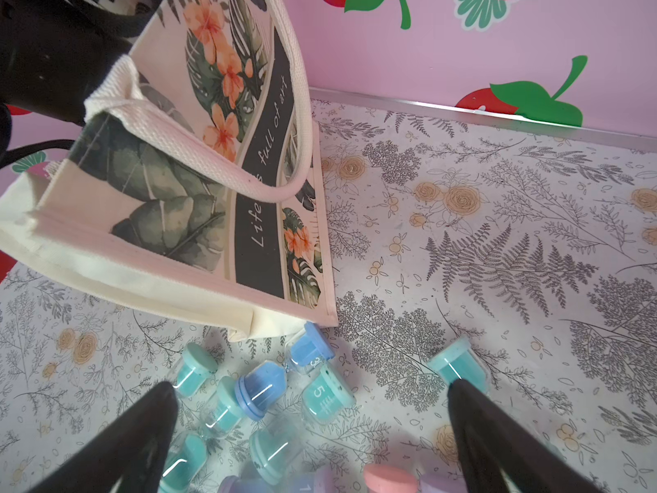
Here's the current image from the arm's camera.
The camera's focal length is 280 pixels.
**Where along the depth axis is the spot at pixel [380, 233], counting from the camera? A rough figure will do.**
0.35 metres

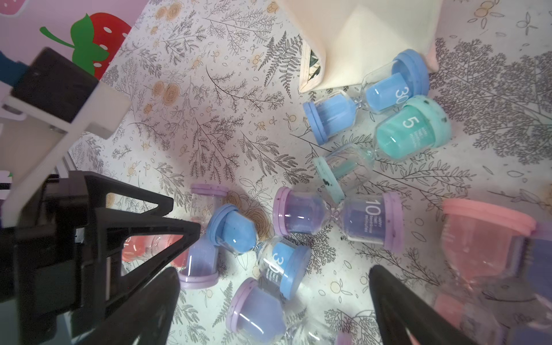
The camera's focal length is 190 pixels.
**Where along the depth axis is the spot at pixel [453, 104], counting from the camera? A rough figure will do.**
0.18 metres

